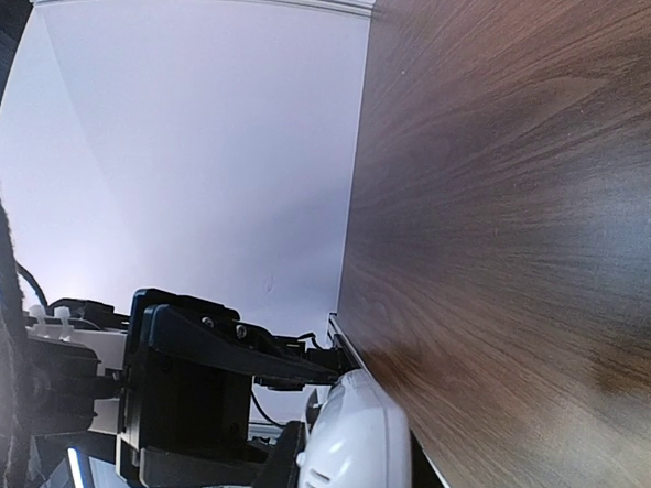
Operator: the depth at pixel (x=422, y=97)?
Robot: approx. 15.4 inches
Operator: Do you think pixel (x=220, y=409) or pixel (x=141, y=57) is closer to the camera?
Robot: pixel (x=220, y=409)
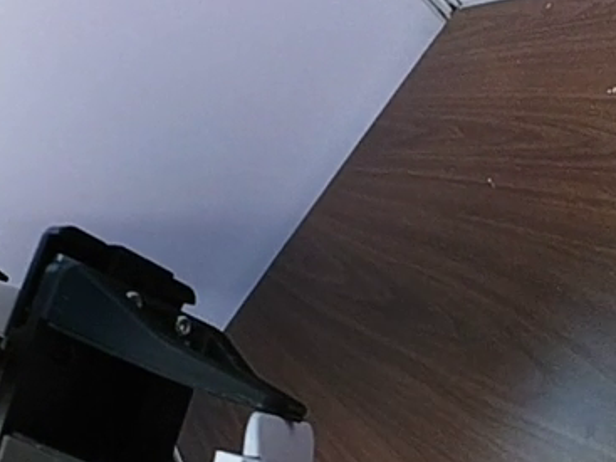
Operator: the depth at pixel (x=407, y=68)?
Robot: approx. 32.3 inches
Operator: Do you think pixel (x=415, y=405) or pixel (x=88, y=437) is closer to the camera?
Robot: pixel (x=88, y=437)
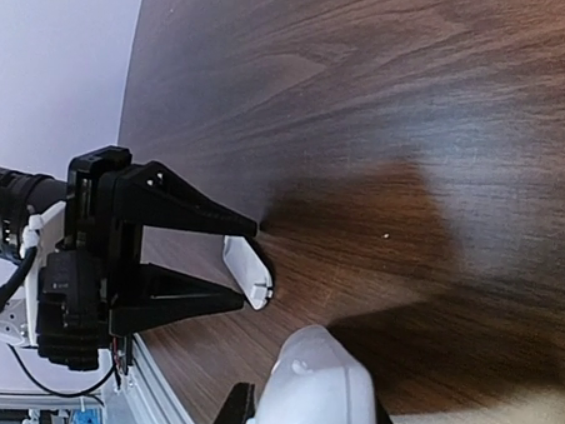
Operator: the depth at pixel (x=343, y=297)?
Robot: approx. 7.0 inches
Operator: Do you think pixel (x=243, y=367) or pixel (x=490, y=295) is closer to the camera?
Robot: pixel (x=490, y=295)
